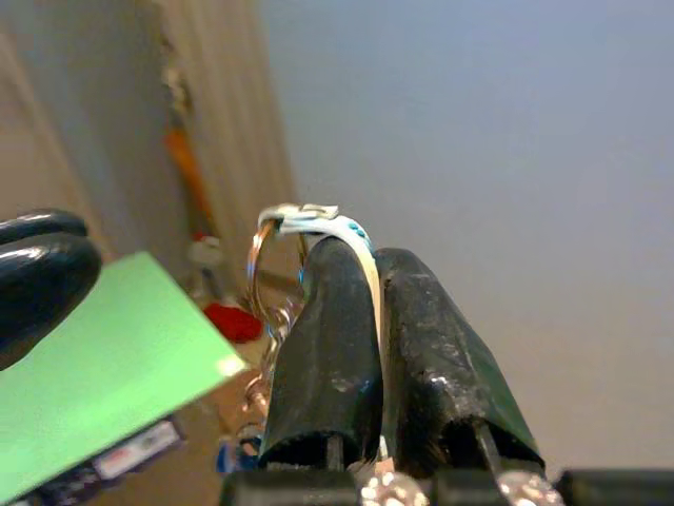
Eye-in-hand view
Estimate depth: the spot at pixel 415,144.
21.3 inches
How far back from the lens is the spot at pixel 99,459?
18.0 inches
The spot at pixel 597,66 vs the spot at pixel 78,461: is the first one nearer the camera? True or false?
true
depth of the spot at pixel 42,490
16.9 inches
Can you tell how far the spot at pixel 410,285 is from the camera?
2.9 inches
